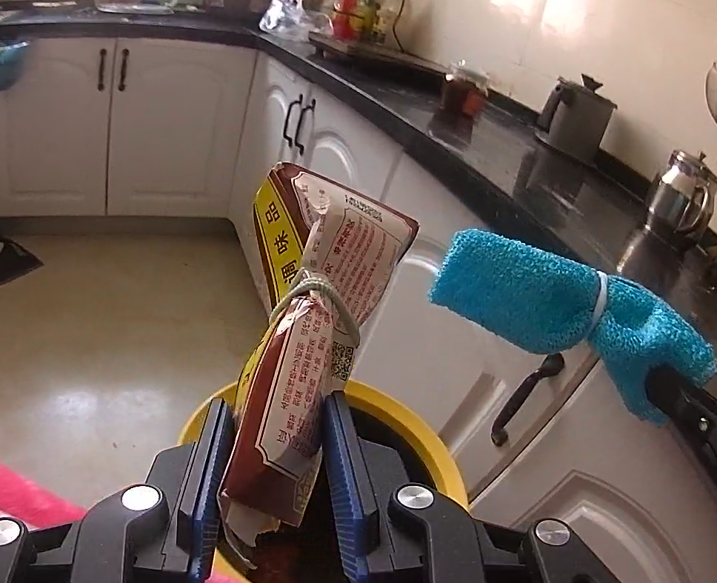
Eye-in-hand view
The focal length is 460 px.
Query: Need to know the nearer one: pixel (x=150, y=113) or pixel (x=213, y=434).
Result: Pixel (x=213, y=434)
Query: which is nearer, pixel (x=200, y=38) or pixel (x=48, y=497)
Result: Pixel (x=48, y=497)
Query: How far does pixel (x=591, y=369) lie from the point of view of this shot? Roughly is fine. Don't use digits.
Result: Fourteen inches
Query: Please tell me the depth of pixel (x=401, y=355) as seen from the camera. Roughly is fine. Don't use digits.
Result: Twenty-five inches
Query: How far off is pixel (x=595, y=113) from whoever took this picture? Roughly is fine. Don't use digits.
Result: Thirty-one inches
